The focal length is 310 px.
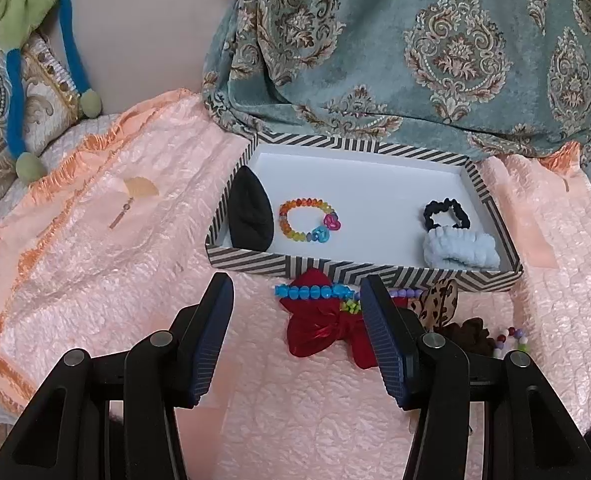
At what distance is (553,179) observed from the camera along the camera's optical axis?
40.9cm

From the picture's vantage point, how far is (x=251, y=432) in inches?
7.99

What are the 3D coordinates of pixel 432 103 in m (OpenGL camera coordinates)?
(0.245, 0.237, -0.467)

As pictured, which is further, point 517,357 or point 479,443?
point 479,443

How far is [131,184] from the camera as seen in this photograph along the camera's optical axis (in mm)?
400

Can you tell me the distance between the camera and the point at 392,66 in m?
0.456

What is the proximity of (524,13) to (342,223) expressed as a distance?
20.16 inches

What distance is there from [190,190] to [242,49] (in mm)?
283

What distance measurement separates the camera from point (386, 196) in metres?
0.387

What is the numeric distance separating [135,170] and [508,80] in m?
0.673

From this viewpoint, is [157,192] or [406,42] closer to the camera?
[157,192]

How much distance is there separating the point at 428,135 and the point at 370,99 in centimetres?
12.1

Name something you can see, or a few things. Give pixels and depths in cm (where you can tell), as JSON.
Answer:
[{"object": "black pouch", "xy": [252, 210], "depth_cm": 31.3}, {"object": "blue bead bracelet", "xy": [307, 293]}, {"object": "striped box", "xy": [349, 269], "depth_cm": 27.2}, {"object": "red bow", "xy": [324, 327], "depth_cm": 24.9}, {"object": "teal patterned cloth", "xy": [399, 8], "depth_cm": 40.4}, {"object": "black scrunchie", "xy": [446, 215], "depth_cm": 36.5}]

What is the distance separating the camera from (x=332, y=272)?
0.279 metres

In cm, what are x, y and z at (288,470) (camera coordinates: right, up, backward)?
(-0.5, -17.5, -18.3)

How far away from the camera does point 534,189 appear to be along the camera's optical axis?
0.388 m

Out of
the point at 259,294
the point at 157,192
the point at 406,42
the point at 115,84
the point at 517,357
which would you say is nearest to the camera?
the point at 517,357

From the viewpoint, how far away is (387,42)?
43.7 centimetres
